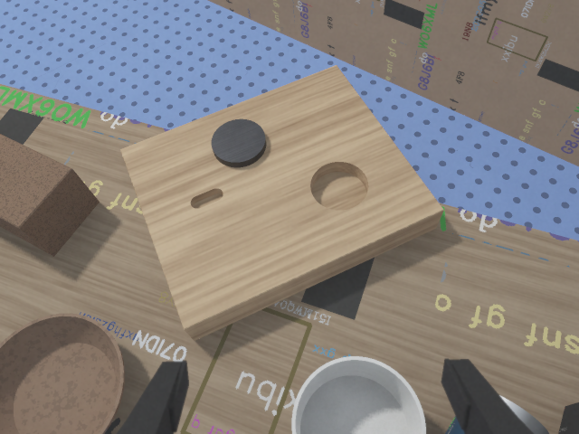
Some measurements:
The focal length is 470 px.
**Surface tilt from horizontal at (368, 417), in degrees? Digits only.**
0

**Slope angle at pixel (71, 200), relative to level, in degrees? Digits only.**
90

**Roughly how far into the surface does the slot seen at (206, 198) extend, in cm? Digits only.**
0.7

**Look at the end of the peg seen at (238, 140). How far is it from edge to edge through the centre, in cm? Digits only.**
4.1

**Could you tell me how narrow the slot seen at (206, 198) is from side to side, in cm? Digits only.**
1.1

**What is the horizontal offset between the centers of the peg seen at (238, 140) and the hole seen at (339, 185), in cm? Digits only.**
8.3

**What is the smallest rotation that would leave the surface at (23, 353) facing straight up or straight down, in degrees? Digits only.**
58

